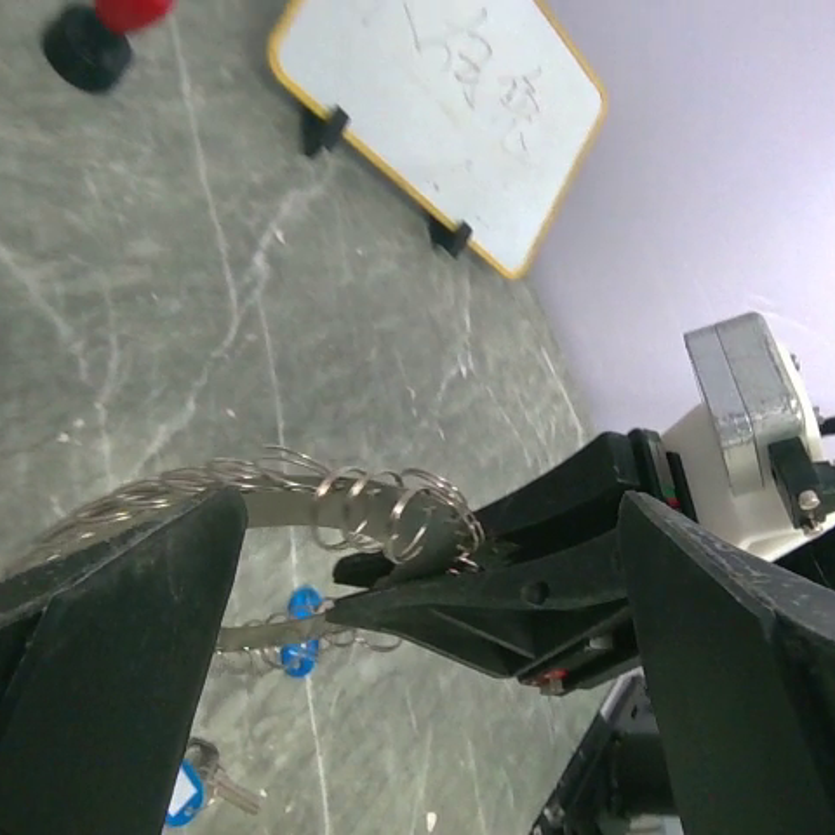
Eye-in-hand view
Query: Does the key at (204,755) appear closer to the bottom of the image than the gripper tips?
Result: Yes.
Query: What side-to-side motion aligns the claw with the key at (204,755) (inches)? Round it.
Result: Just about 5 in to the left.
